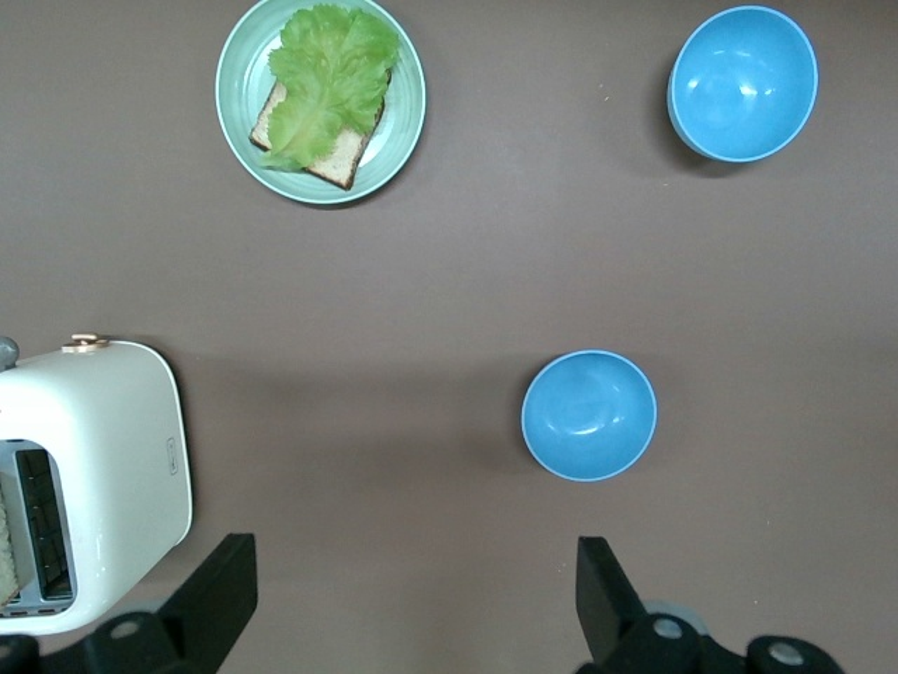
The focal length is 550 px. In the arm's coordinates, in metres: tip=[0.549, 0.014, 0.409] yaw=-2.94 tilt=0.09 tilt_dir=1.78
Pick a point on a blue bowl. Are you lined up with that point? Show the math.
Blue bowl: at (591, 407)
Where the gripper would land: (443, 331)
Error right in the image ≈ 0.157 m
Error up in the image ≈ -0.085 m
Image right, in the arm's axes = (cos(yaw), sin(yaw)) = (cos(-2.94), sin(-2.94)) = (-0.980, -0.200)
Image up, in the arm's axes = (-sin(yaw), cos(yaw)) = (0.200, -0.980)
Move = error right × image right + error up × image up = 0.157 × (-0.980, -0.200) + (-0.085) × (0.200, -0.980) = (-0.171, 0.052) m
Target = tip + move = (0.549, 0.014) + (-0.171, 0.052) = (0.378, 0.066) m
Distance to move = √((-0.171)² + 0.052²) = 0.179 m
Lined up (within 0.02 m)? 0.179 ≥ 0.02, so no
